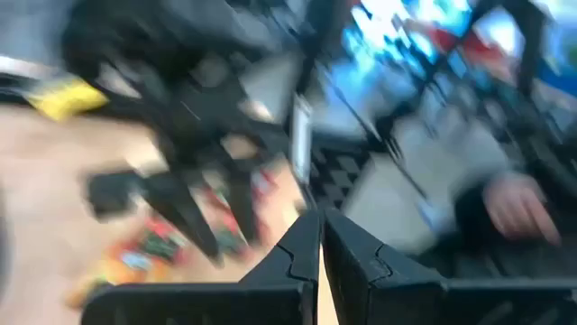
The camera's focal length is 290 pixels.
Which has more distance from the camera: the surface at (236, 203) or the surface at (4, 170)? Tell me briefly. Answer: The surface at (4, 170), by depth.
By what amount is the surface at (370, 191) deeper than the surface at (162, 51)? Tell me briefly. Answer: Depth difference is 1916 mm.
Tell me the distance from the viewpoint to the surface at (330, 310). Tell me briefly. Answer: About 336 mm.
